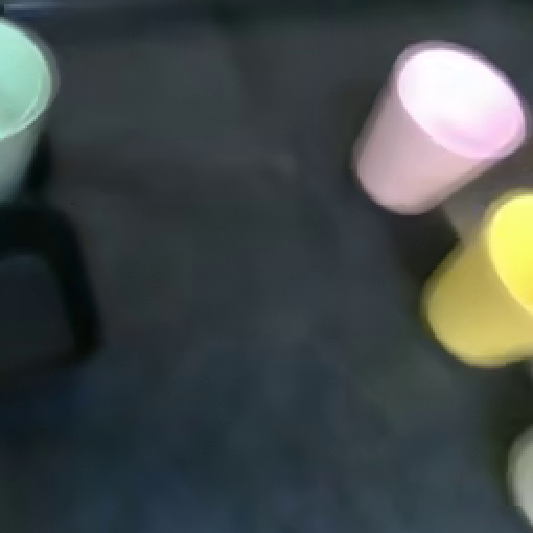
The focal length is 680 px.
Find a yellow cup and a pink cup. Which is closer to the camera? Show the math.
Yellow cup: at (494, 308), depth ~ 34.5 cm
Pink cup: at (429, 95), depth ~ 42.4 cm
Depths: 34.5 < 42.4
Answer: yellow cup
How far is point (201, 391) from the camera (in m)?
0.357
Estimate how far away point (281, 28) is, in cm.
54.2
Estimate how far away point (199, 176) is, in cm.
44.1
